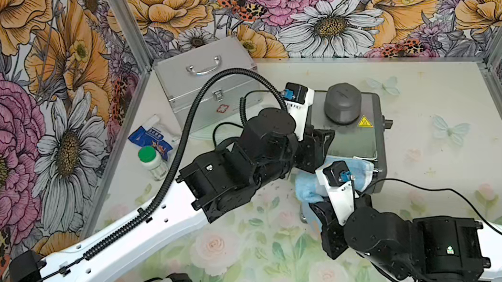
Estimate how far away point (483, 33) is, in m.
1.20
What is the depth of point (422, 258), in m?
0.48
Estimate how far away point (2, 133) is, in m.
0.68
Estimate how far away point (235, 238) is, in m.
0.86
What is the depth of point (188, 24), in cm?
116.8
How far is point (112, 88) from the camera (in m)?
1.07
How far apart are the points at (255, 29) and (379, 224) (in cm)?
85.6
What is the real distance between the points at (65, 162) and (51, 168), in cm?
4.5
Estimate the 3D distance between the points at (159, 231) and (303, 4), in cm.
81.3
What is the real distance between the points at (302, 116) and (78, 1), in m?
0.69
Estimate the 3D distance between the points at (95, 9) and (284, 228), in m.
0.77
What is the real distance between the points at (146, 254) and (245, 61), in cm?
63.6
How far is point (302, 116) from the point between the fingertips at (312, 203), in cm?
17.1
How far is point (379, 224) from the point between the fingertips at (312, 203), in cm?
22.1
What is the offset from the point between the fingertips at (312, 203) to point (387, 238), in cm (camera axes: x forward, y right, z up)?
-22.0, 8.7, 2.5
